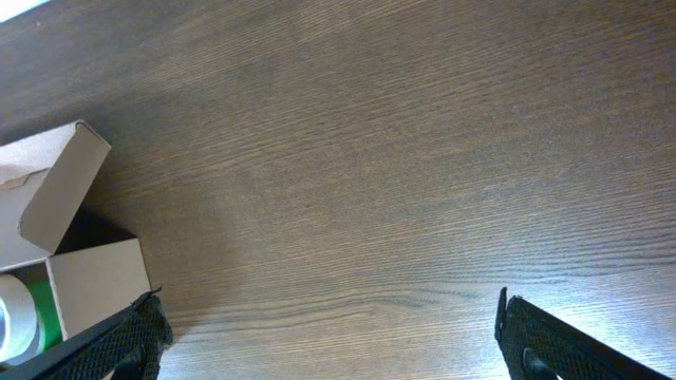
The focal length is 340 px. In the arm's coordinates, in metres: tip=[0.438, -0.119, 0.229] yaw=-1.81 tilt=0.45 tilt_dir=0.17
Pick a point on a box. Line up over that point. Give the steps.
Box: at (32, 228)
Where the gripper would land: (383, 221)
Offset right in the picture ≈ -0.276 m
Offset up in the picture ≈ -0.001 m
Picture right, in the arm's axes = (cos(yaw), sin(yaw)) = (cos(-1.81), sin(-1.81)) = (-0.237, -0.972)
Picture up, in the arm's axes = (-sin(yaw), cos(yaw)) = (0.972, -0.237)
Move = offset right × picture right + offset up × picture up = -0.276 × (-0.237, -0.972) + (-0.001) × (0.972, -0.237) = (0.064, 0.269) m
Goal = tip + move = (0.438, -0.119) + (0.064, 0.269) = (0.502, 0.150) m
Length of the move = √(0.064² + 0.269²) = 0.277 m
Lined up to begin with (within 0.02 m)? 0.277 ≥ 0.02, so no
